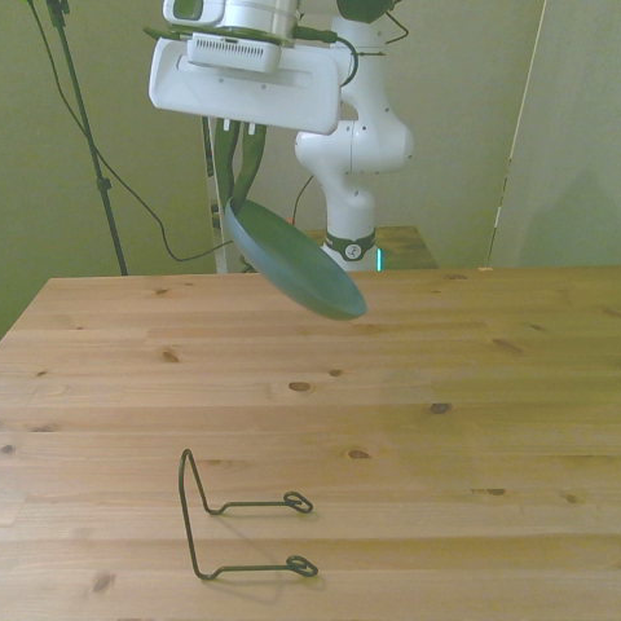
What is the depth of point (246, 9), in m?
0.466
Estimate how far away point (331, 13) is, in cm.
55.5
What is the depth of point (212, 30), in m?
0.493
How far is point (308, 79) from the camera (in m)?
0.498
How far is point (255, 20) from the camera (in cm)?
46.9
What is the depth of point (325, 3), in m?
0.542
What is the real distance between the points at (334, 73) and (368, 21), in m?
0.117
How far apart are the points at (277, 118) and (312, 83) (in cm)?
4.7
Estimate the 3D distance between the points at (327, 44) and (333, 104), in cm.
5.9
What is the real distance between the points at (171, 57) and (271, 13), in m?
0.113
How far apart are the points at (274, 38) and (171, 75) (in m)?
0.116
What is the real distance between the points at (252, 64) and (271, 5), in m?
0.055
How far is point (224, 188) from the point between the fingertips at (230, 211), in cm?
2.8
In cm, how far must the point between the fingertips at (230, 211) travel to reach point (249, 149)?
7.2
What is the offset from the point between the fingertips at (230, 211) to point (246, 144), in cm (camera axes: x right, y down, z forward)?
1.9, -6.4, -3.5
